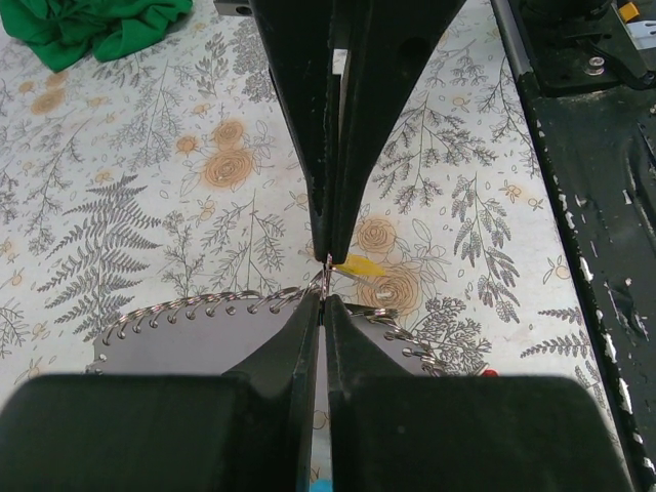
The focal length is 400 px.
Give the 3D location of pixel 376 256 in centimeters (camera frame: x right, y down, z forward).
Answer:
(3.0, 0.4, 26.1)

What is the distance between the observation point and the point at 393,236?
10.48 inches

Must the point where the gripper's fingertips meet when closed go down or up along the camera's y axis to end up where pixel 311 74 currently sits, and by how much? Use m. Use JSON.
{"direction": "up", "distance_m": 0.060}

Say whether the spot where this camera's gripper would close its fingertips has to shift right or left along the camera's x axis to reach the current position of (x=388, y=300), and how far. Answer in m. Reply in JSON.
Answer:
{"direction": "right", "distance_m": 0.039}

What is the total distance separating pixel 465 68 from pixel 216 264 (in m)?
0.259

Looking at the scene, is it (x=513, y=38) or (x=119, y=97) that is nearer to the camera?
(x=513, y=38)

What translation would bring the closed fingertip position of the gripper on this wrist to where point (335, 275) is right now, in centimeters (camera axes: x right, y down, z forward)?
(0.7, -0.3, 11.1)

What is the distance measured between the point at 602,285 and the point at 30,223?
1.412 ft

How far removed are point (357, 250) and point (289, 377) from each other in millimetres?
195

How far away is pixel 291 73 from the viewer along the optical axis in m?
0.094

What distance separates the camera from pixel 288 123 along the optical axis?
0.105 metres

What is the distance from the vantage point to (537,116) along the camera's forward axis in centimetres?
29.1

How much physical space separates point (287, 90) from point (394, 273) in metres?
0.172

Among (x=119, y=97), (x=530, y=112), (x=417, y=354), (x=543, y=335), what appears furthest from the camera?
(x=119, y=97)

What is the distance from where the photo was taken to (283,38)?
8.7 centimetres

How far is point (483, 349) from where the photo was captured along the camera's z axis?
0.721ft

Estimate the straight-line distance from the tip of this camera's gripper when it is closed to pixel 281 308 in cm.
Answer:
1.7

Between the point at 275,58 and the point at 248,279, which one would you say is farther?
the point at 248,279

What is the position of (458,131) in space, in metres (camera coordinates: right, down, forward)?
(0.097, -0.090, 0.300)

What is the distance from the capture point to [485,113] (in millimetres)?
305

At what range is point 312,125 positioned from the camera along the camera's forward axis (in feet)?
0.342

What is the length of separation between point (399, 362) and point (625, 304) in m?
0.152

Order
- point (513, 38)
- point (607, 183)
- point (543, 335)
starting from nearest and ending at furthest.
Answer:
1. point (543, 335)
2. point (607, 183)
3. point (513, 38)

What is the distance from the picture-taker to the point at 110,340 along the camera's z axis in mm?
174

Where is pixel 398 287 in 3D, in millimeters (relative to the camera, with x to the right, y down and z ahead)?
(42, 23, 247)

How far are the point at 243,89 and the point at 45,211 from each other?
206mm

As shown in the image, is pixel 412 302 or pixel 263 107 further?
pixel 263 107
